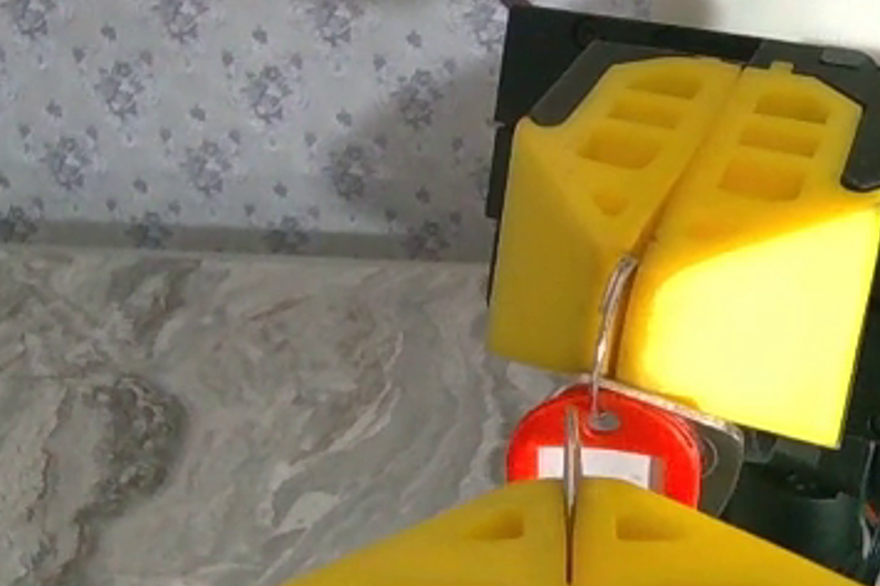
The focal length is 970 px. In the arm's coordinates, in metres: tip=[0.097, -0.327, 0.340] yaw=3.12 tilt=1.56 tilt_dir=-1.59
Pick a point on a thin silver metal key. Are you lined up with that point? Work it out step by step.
Thin silver metal key: at (569, 500)
Where the gripper would land if it went straight down: below the image
Gap right in the image ~ 0.000 m
Gap up in the image ~ -0.006 m, ignoring height (the point only appears above the landing spot because of the viewpoint)
Image right, in the arm's axes = (cos(yaw), sin(yaw)) = (cos(3.12), sin(3.12)) = (-1.000, 0.022)
Image up, in the arm's axes = (-sin(yaw), cos(yaw)) = (-0.022, -1.000)
Move = gap right * image right + gap up * image up = 0.000 * (-1.000, 0.022) + (-0.006) * (-0.022, -1.000) = (0.000, 0.006) m
New position = tip + move = (0.097, -0.327) + (0.000, 0.006) = (0.097, -0.321) m
Length of the move = sqrt(0.000**2 + 0.006**2) = 0.006 m
Lined up (within 0.02 m)? 0.006 < 0.02, so yes
